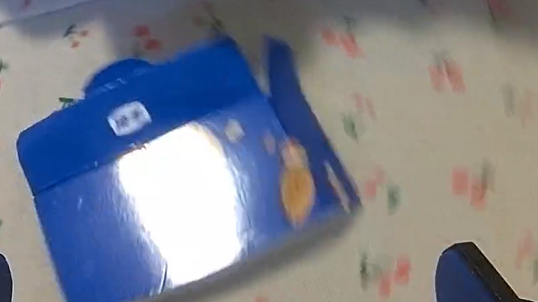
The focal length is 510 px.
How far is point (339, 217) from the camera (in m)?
0.181
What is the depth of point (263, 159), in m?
0.172
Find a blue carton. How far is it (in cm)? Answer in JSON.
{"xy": [177, 172], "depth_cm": 17.3}
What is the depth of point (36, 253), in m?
0.186
